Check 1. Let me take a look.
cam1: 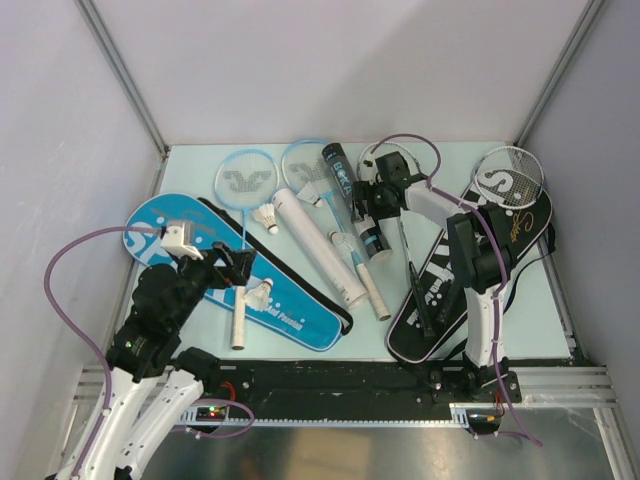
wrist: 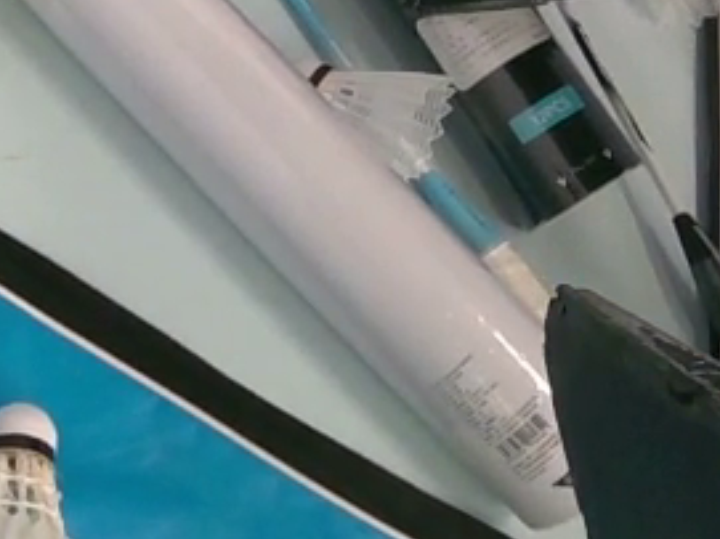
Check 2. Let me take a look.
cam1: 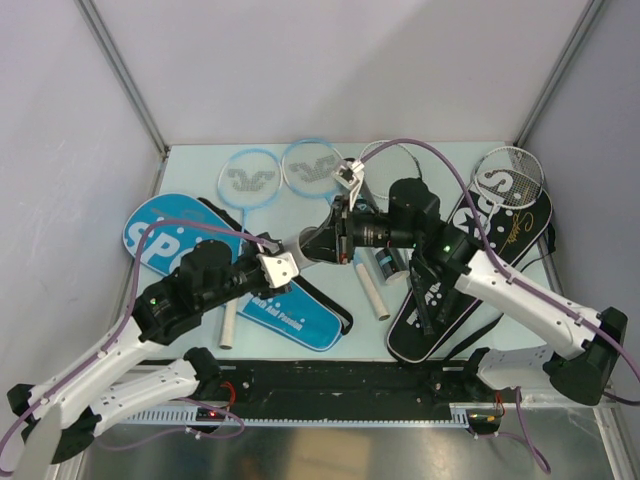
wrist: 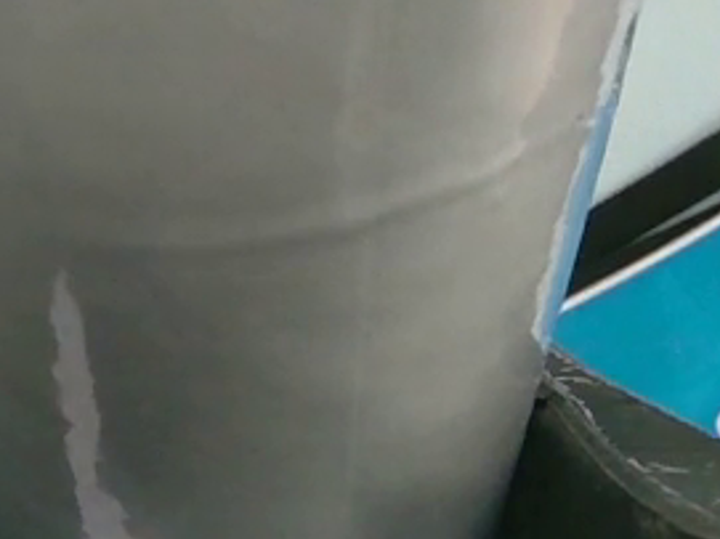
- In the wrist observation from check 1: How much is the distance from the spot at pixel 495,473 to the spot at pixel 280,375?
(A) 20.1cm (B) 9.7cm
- (B)
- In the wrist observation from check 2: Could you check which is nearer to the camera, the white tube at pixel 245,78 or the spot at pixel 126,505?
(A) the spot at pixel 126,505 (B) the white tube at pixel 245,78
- (B)
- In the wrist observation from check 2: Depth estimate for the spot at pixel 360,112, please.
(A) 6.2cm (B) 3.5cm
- (A)
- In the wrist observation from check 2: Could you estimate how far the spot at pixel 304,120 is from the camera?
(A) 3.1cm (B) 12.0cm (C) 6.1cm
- (C)
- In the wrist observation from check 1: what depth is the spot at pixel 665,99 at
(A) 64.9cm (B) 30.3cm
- (A)
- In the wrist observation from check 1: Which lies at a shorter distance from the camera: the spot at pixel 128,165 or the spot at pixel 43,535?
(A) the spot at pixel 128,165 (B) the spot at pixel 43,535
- (B)
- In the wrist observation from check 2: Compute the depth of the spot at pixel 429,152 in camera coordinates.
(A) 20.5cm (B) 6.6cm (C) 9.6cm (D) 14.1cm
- (B)
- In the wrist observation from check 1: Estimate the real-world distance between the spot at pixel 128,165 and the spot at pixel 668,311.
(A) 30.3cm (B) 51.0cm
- (A)
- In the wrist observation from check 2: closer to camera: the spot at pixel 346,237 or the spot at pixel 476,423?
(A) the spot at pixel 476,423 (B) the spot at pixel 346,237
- (B)
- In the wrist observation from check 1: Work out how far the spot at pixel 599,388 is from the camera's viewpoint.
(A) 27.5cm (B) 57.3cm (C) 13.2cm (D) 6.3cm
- (C)
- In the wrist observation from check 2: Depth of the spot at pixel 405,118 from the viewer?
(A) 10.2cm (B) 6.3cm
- (B)
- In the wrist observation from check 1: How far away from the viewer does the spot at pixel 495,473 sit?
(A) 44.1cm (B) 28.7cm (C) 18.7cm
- (A)
